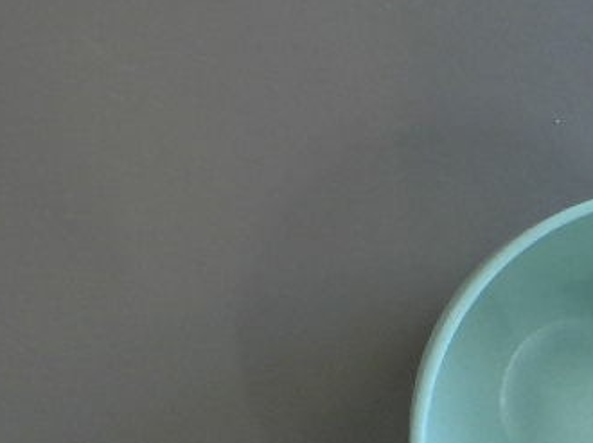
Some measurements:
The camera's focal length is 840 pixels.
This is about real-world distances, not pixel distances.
point (6,330) ↔ point (424,74) distance - 0.154 m
direct distance point (6,239)–point (20,212) - 0.009 m
depth reading for point (263,22) - 0.264 m
